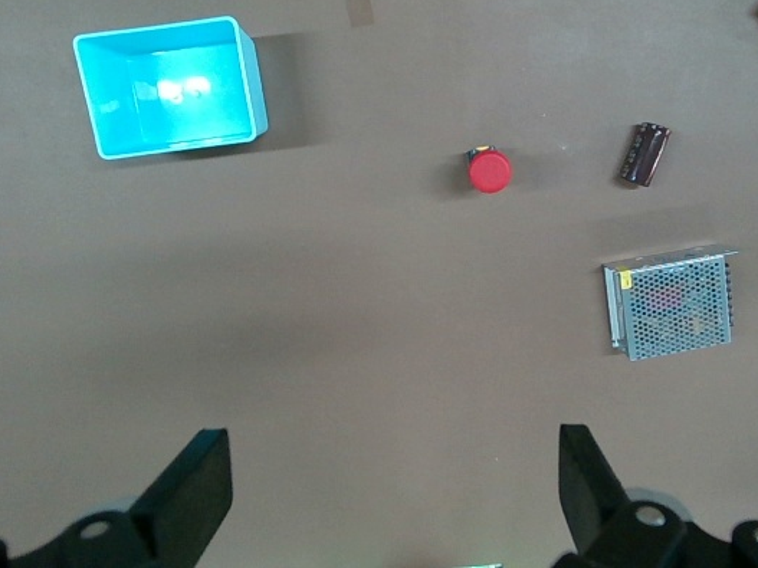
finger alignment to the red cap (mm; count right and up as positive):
(+62, +86)
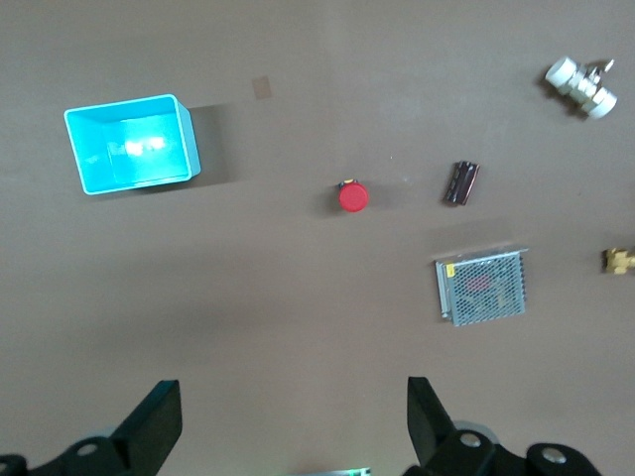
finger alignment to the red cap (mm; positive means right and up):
(+53, +95)
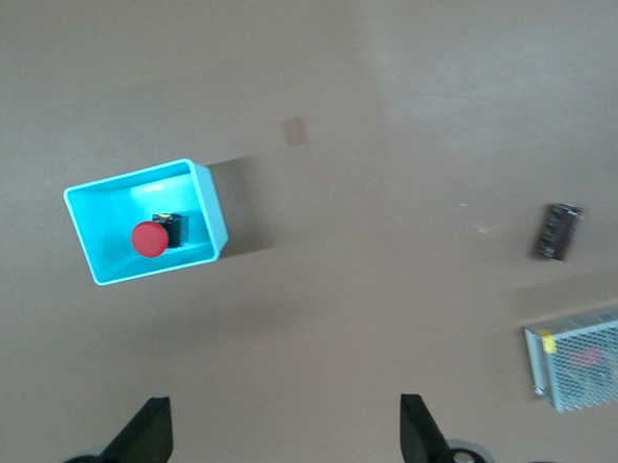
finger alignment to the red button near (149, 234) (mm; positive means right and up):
(-158, +60)
